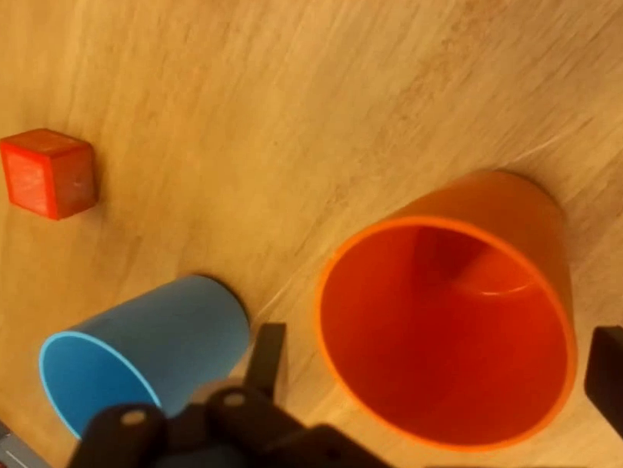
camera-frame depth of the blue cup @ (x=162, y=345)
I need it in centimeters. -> 25.1 centimeters
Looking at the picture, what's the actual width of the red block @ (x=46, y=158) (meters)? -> 0.045 meters
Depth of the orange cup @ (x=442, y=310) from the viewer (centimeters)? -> 22.9 centimeters
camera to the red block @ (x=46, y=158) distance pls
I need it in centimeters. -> 28.2 centimeters
